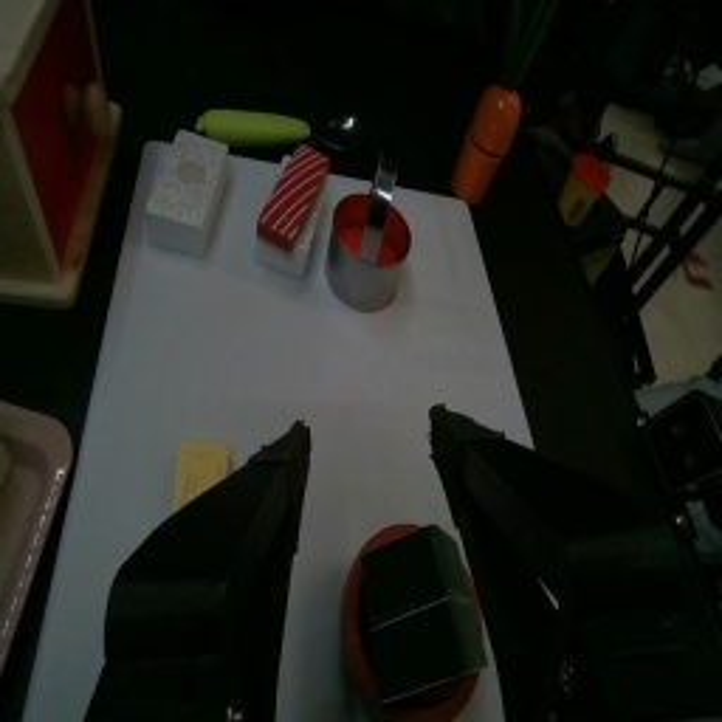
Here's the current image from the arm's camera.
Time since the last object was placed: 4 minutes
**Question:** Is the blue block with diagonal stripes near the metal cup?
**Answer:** Yes, but it's red, not blue.

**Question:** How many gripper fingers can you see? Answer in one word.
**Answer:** Two

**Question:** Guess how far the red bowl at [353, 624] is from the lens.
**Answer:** 19.2 cm

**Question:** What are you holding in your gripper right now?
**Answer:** I'm not holding anything; my fingers are open with nothing between their tips.

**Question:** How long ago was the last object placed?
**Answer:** The last object was placed 4 minutes ago.

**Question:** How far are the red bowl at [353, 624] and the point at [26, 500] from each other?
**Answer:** 16.5 cm

